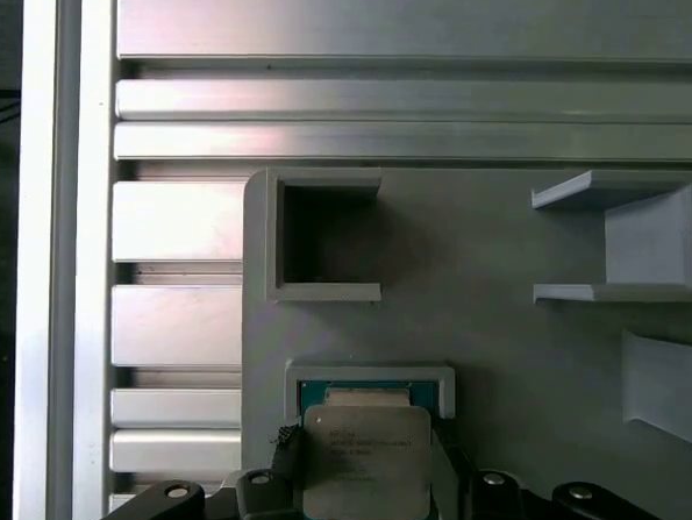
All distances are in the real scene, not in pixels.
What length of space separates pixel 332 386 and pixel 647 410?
0.365 ft

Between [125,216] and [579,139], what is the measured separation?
0.179 metres

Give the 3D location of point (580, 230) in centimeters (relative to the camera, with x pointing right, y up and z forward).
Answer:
(8.8, 1.1, 17.3)

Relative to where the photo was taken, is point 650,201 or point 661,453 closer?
point 650,201

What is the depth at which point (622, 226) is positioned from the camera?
16.3cm

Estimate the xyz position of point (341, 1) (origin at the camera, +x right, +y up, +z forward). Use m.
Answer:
(-0.002, 0.101, 0.180)

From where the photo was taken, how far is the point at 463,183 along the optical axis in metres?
0.173

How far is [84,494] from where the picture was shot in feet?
0.564

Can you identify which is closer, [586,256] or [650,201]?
[650,201]

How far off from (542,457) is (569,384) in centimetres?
2.9

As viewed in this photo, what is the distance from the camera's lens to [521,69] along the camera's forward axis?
183 mm

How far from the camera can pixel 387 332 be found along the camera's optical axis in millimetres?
169

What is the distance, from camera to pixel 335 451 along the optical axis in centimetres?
15.0

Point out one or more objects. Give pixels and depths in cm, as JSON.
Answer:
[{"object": "open square box", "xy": [325, 234], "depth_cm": 17.0}, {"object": "cpu", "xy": [365, 461], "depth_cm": 15.0}]

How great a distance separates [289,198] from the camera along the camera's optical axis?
147 millimetres

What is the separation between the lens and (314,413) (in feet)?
0.496

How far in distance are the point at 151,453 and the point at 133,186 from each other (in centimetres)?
10.2

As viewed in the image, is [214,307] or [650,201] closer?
[650,201]
